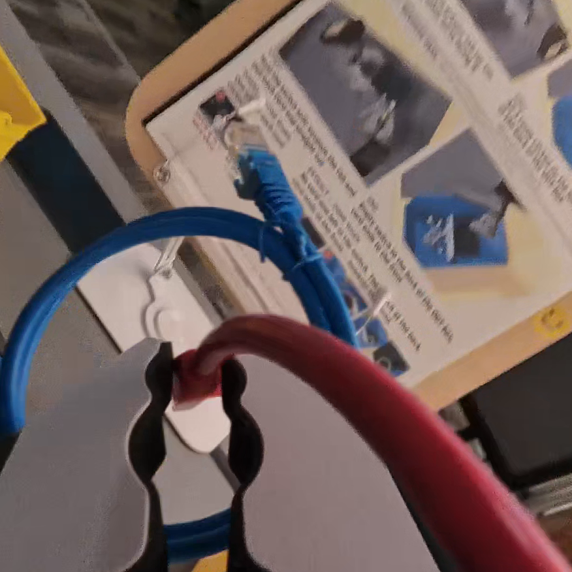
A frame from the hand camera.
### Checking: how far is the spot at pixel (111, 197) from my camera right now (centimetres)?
61.1 centimetres

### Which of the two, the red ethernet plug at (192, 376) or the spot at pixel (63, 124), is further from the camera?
the spot at pixel (63, 124)

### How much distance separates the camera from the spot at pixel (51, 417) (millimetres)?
91 millimetres

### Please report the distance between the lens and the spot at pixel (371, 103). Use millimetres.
428 millimetres

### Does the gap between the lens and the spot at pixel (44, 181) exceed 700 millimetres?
no

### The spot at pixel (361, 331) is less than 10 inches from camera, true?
no

